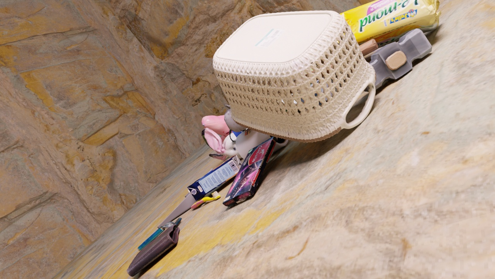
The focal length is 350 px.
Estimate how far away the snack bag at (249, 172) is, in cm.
65.2
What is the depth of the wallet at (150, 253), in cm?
69.9
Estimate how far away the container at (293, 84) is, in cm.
56.6
